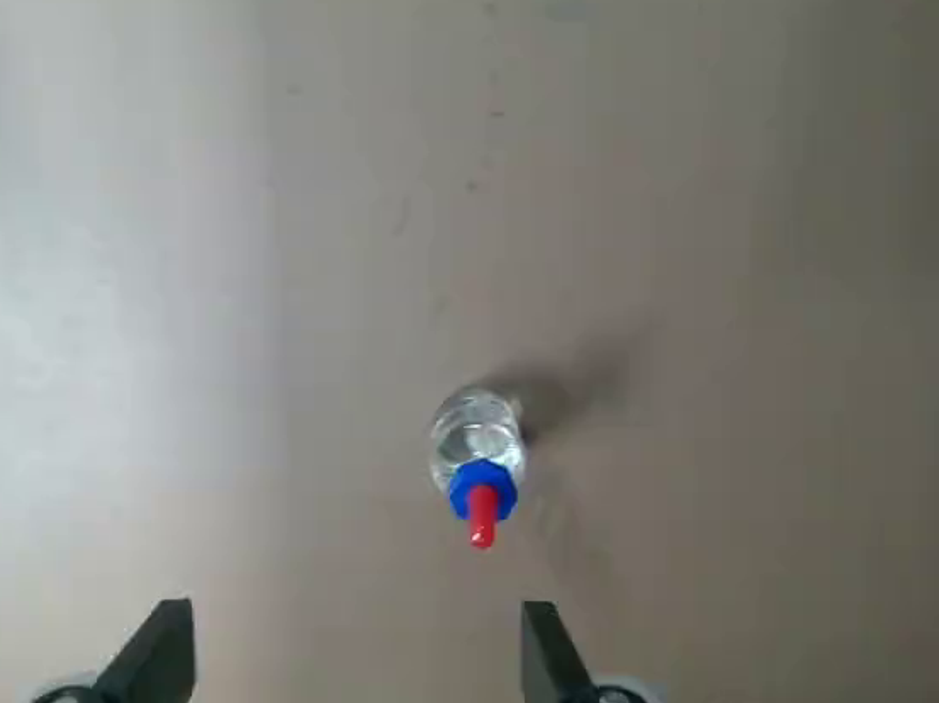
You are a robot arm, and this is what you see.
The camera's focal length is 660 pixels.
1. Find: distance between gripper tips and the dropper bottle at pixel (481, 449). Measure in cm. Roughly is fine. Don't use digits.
twenty-two centimetres
